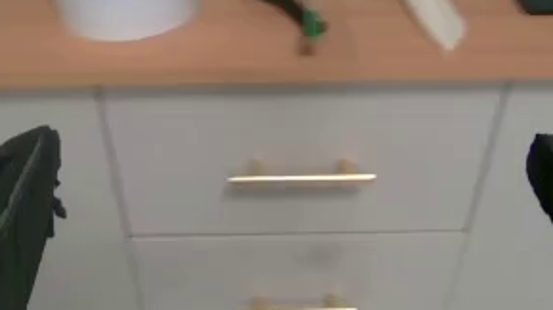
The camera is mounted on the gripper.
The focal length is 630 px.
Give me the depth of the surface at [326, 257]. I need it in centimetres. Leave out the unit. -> 72.9
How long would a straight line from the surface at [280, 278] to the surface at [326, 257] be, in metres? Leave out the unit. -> 0.063
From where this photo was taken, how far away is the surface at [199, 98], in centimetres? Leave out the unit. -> 57.9
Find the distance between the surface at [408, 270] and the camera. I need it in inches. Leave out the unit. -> 29.6
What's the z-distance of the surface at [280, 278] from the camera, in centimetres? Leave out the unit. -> 74.8
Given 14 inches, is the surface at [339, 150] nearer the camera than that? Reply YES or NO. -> NO
